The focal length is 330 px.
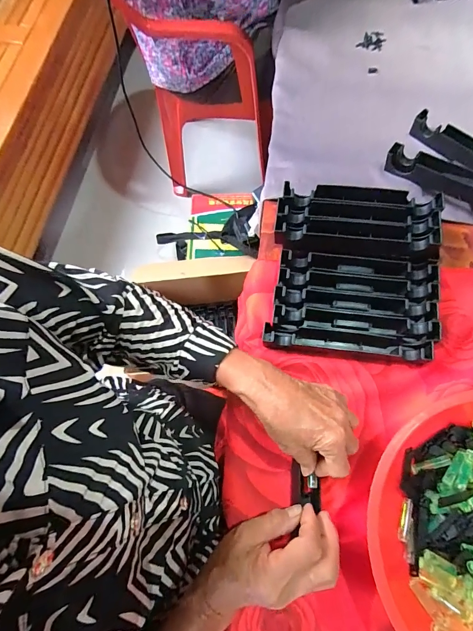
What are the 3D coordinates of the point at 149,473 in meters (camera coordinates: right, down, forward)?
(-0.073, 0.136, 0.285)

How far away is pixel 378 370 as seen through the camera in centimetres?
38.2

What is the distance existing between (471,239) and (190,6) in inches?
28.13

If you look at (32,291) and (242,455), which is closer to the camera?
(32,291)

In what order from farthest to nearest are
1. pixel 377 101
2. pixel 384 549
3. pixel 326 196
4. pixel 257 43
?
pixel 257 43 > pixel 377 101 > pixel 326 196 > pixel 384 549

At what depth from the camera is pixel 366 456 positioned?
0.35 m

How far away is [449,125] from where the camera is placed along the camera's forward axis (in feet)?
1.55

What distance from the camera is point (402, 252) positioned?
396 mm

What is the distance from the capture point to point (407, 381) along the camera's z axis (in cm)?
37.6

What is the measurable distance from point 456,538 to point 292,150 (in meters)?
0.53

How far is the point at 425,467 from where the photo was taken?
0.32 m

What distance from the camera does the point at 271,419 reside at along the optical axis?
11.03 inches

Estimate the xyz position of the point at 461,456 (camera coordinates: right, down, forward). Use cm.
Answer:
(23.5, 14.7, 31.7)

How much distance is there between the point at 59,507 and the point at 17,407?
0.07m

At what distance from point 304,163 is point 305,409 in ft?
1.23

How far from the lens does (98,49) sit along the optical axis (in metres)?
1.29

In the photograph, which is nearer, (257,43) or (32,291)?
(32,291)

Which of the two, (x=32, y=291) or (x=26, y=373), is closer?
(x=26, y=373)

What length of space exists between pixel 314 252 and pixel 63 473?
0.34 metres

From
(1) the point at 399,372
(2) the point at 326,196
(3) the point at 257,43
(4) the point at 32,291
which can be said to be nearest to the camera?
(4) the point at 32,291

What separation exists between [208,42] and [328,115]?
0.39m

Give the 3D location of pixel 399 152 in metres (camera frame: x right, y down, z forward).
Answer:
(0.227, -0.222, 0.455)

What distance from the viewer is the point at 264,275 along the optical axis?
45.9 cm
